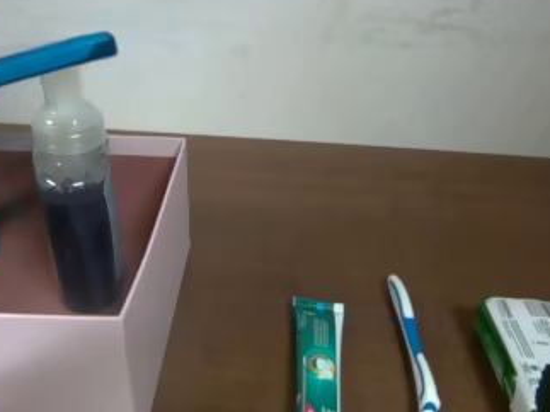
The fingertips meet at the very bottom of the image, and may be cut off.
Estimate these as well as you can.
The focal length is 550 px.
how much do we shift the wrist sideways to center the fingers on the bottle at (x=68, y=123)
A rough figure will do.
left 100 millimeters

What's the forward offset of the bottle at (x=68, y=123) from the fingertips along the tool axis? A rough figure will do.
about 228 millimeters

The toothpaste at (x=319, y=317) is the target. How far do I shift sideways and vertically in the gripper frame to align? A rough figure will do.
right 46 millimeters and down 143 millimeters

